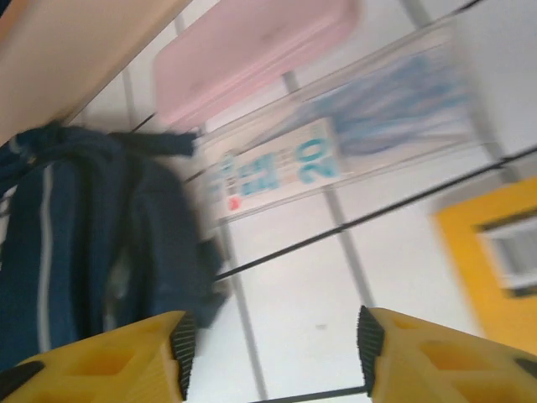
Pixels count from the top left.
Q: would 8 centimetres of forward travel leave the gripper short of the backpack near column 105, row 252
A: yep
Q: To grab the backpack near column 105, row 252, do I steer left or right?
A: left
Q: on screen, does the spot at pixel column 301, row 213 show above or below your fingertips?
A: above
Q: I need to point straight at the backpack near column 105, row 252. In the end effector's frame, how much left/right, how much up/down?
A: left by 12.9 centimetres and down by 7.4 centimetres
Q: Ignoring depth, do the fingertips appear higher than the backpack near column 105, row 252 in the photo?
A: nope
